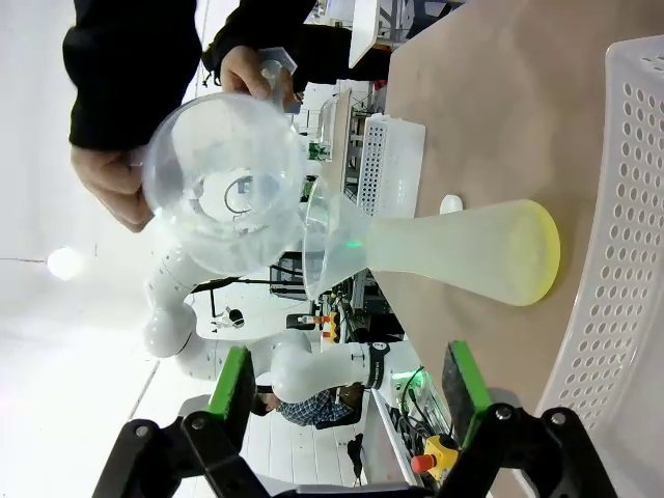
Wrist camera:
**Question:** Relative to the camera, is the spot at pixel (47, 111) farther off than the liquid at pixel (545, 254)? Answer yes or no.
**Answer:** Yes

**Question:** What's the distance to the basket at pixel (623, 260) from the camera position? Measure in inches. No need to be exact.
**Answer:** 7

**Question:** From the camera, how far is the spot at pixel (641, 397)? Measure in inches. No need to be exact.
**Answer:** 7

